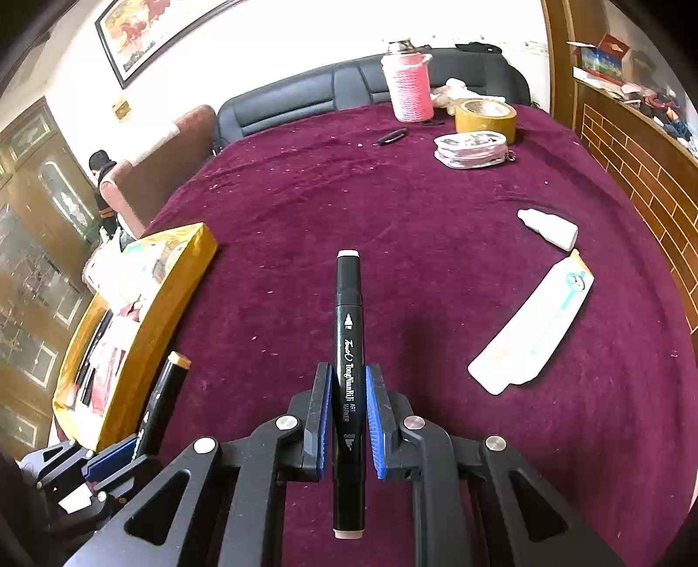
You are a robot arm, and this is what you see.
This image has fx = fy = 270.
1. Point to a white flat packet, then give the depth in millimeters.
(532, 327), 146 millimeters
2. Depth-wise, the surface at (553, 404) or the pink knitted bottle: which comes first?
surface at (553, 404)
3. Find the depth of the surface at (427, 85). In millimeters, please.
358
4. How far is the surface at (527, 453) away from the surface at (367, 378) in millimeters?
119
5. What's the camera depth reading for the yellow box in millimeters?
227
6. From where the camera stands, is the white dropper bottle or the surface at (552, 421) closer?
surface at (552, 421)
